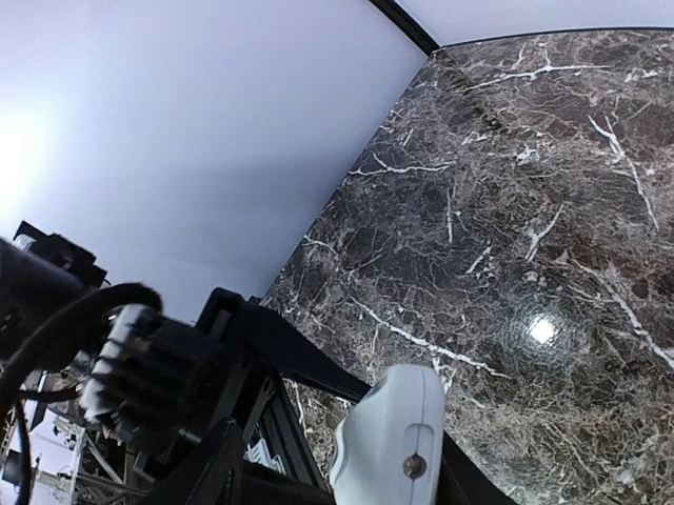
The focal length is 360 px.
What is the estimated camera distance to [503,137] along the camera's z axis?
41.8cm

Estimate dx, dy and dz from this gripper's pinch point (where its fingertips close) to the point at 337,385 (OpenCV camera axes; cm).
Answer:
(0.4, 0.5, 5.4)

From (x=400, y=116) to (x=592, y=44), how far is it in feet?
1.29

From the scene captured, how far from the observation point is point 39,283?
13.1 cm

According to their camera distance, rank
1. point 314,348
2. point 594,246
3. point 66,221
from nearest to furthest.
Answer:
point 314,348 → point 594,246 → point 66,221

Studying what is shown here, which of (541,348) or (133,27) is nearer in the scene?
(541,348)

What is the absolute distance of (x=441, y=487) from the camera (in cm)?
6.9

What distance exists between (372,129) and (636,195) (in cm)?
58.4

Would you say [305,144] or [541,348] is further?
[305,144]

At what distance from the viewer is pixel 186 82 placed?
602 mm

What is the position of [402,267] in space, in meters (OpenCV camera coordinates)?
(0.099, 0.019, 0.467)

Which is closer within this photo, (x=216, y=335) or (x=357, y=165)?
(x=216, y=335)

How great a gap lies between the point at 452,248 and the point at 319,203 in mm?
412

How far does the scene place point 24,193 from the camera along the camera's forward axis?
551mm

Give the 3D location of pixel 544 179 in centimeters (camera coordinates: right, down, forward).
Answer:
(23.8, -8.1, 34.0)

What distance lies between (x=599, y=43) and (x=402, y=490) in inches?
21.57

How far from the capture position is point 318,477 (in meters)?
0.39

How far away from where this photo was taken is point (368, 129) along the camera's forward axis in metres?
0.75

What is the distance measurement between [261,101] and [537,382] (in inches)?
25.71

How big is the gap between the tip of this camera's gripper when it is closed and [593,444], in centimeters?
23.8

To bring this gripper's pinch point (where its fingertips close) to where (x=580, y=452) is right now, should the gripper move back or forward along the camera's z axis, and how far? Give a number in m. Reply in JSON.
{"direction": "forward", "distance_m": 0.102}

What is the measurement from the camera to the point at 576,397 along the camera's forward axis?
0.22m

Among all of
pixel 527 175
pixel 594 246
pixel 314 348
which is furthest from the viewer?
pixel 527 175

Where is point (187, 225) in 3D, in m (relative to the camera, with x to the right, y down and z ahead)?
(-0.285, -0.057, 0.701)

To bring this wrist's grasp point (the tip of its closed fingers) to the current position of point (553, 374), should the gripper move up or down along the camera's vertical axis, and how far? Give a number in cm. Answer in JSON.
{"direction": "down", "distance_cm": 4.8}

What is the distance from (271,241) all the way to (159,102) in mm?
372

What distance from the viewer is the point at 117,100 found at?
0.57m
